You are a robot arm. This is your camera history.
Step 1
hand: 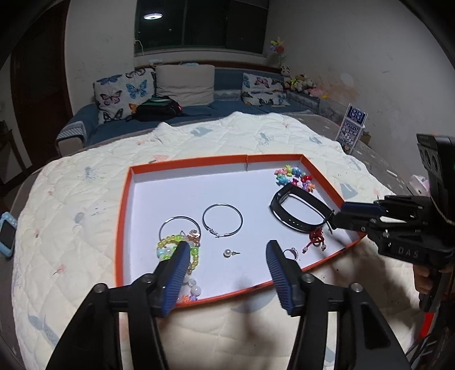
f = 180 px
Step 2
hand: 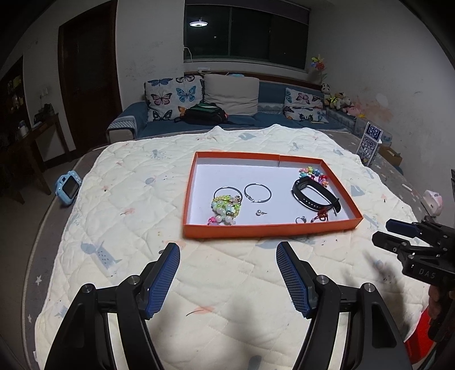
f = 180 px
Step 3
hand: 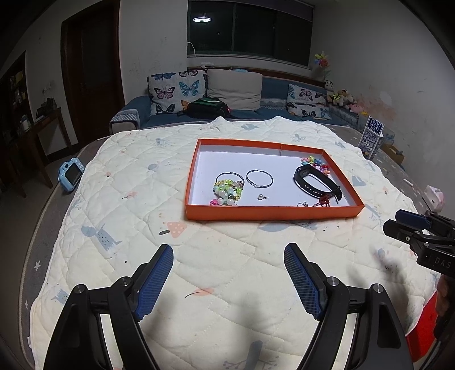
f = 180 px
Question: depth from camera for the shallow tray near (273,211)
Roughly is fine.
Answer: about 9 inches

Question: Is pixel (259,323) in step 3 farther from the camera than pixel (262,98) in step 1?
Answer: nope

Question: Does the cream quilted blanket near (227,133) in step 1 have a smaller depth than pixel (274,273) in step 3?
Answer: nope

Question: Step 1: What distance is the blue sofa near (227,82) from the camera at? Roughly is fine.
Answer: about 67 inches

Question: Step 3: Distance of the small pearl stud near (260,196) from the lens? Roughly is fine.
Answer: about 11 inches

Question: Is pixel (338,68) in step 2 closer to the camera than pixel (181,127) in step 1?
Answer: nope

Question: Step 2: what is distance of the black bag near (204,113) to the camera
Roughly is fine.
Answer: about 56 inches

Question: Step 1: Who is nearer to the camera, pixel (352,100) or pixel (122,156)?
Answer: pixel (122,156)

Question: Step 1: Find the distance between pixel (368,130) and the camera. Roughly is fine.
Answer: about 52 inches

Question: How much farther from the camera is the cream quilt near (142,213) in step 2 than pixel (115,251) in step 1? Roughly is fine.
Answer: 5 inches

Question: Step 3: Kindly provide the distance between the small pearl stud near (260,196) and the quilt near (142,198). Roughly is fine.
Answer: about 8 inches

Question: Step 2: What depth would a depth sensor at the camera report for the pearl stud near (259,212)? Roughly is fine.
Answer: about 11 inches

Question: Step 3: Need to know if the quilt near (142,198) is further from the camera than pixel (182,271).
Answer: yep

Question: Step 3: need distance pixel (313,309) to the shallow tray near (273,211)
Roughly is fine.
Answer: about 7 inches

